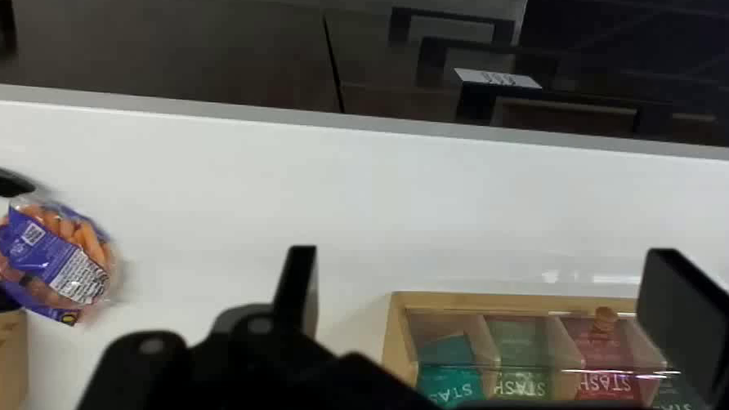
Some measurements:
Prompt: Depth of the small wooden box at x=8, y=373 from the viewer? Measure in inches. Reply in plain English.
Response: Relative to the camera, the small wooden box at x=8, y=373 sits at a depth of 18.5 inches.

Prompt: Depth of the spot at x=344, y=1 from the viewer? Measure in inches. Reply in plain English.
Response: Relative to the camera, the spot at x=344, y=1 sits at a depth of 57.5 inches.

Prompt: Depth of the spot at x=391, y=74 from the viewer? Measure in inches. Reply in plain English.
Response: Relative to the camera, the spot at x=391, y=74 sits at a depth of 45.3 inches.

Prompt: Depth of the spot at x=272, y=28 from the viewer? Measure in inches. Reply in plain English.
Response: Relative to the camera, the spot at x=272, y=28 sits at a depth of 52.4 inches.

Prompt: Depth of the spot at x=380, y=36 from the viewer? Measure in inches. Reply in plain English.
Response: Relative to the camera, the spot at x=380, y=36 sits at a depth of 53.1 inches.

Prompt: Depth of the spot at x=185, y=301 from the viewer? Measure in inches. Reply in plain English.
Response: Relative to the camera, the spot at x=185, y=301 sits at a depth of 20.1 inches.

